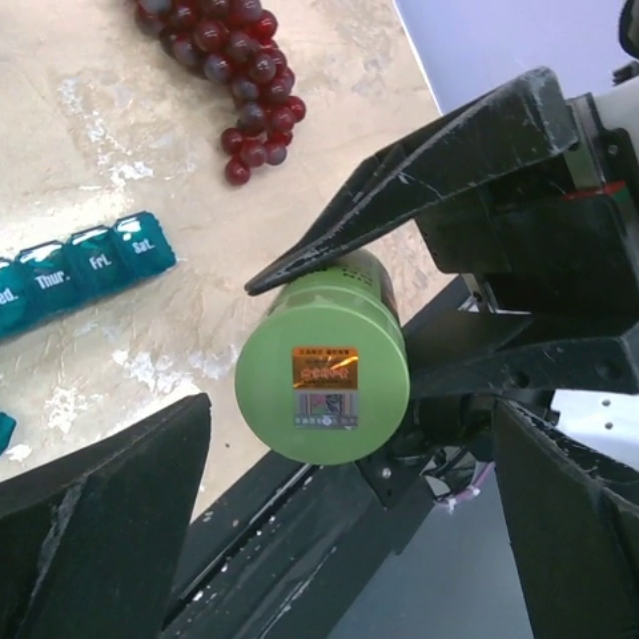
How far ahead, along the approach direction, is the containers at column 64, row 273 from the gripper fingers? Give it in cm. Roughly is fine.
14 cm

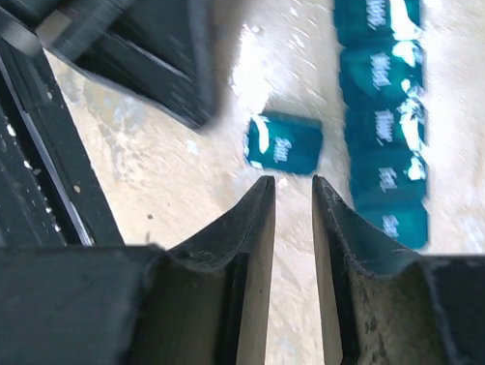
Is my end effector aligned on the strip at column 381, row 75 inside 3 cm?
no

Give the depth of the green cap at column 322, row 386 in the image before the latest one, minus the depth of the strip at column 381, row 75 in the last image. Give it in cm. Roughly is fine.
-3 cm

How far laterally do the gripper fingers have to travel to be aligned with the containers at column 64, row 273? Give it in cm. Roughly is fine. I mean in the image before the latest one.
left 17 cm

